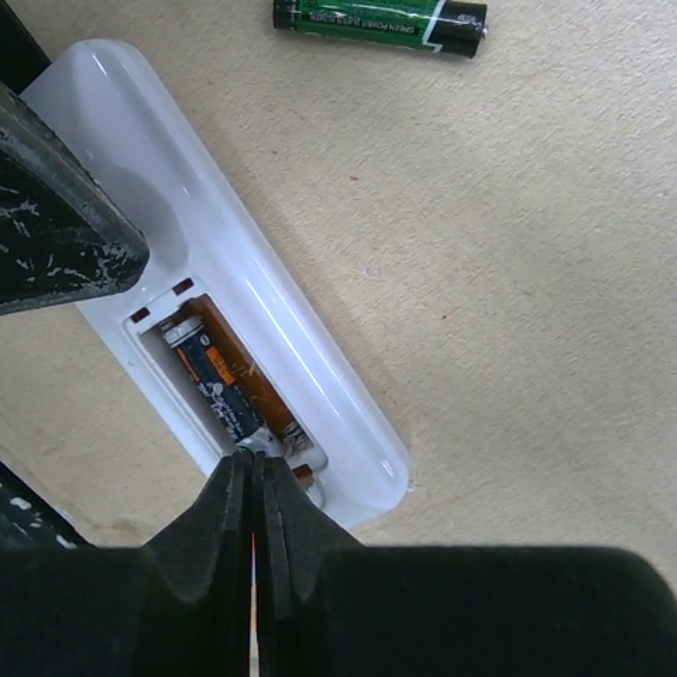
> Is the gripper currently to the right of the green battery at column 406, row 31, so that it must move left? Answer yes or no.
No
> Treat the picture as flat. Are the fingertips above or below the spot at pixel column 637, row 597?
Above.
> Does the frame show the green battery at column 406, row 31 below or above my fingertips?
Above.
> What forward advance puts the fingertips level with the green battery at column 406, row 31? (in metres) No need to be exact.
Approx. 0.05 m.
